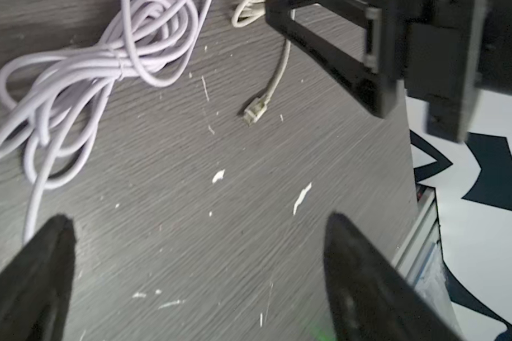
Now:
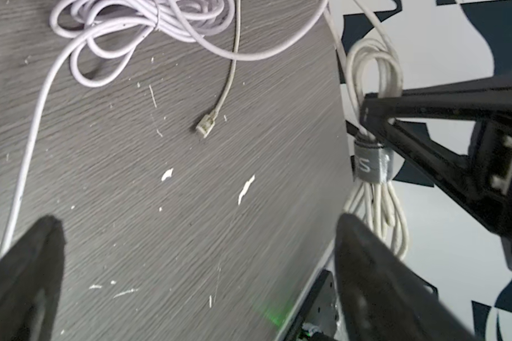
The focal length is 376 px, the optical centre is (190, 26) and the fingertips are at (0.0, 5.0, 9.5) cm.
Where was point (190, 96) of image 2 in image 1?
[245, 91]
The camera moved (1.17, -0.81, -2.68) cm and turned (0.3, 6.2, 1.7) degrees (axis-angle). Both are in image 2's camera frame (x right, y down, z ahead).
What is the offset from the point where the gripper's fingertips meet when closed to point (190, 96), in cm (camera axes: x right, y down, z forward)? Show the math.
In image 1: (245, 91)
Lens distortion: small
Corrected for the turn = (245, 91) rotated by (-0.3, -6.2, -1.7) degrees = (206, 91)
Shift in x = 206 - 190 = 16 px
Pixels from centre = 206 - 190 = 16 px
Depth = (focal length * move right - pixels from centre * move ahead) / shift = (376 * 1.17 - 16 * (-2.68)) / 16 = (439.92 - (-42.88)) / 16 = 482.8 / 16 = 30.2 cm
Right of the camera ≈ 0.0 cm
Down from the camera ≈ 5.3 cm
Offset = (right, down, depth) - fingertips = (0.0, 5.3, 30.2) - (0.0, 5.0, 9.5) = (0.0, 0.3, 20.7) cm
If I closed now, would that point be between the fingertips? no
